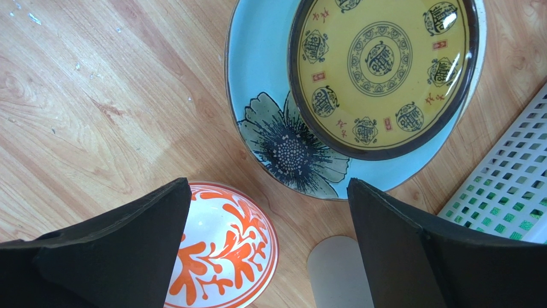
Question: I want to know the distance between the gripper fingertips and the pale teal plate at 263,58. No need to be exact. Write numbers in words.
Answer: nine centimetres

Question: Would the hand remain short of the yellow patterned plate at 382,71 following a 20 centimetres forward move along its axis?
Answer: no

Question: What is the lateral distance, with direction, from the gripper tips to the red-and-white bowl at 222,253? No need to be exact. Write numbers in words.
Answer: left four centimetres

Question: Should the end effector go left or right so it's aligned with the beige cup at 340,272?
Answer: right

